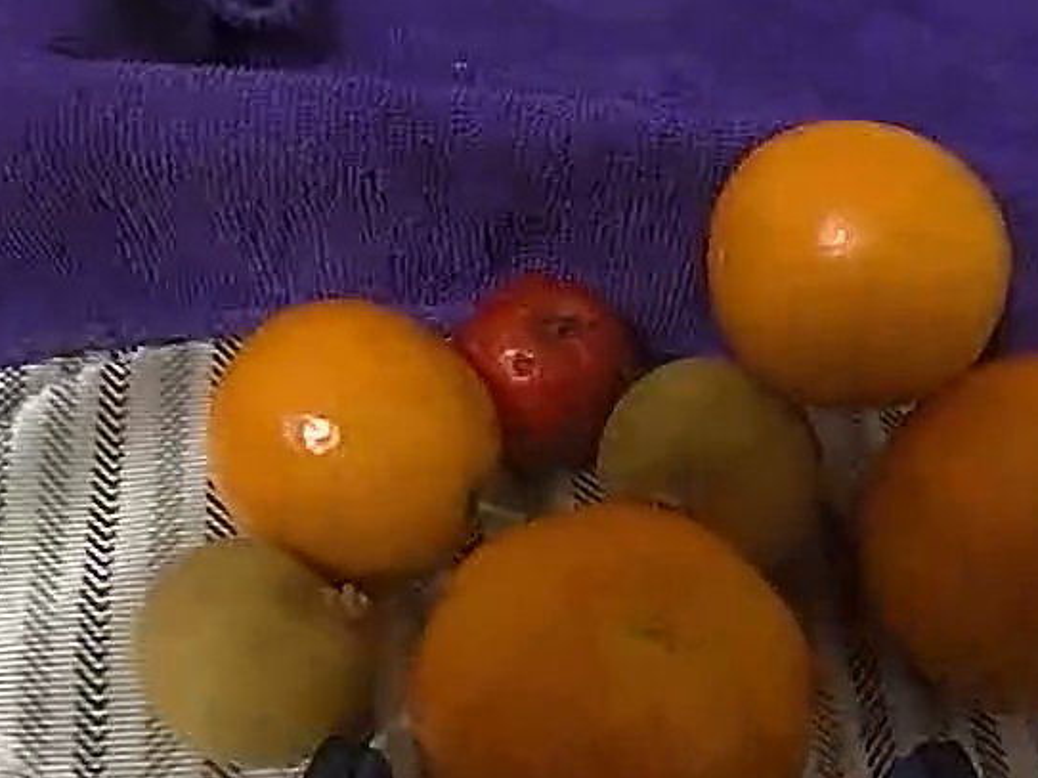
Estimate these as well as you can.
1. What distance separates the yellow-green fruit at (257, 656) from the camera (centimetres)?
11.6 centimetres
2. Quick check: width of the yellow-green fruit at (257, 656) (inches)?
1.0 inches
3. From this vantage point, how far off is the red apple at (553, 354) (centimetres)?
14.2 centimetres
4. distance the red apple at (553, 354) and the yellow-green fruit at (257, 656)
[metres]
0.051 metres
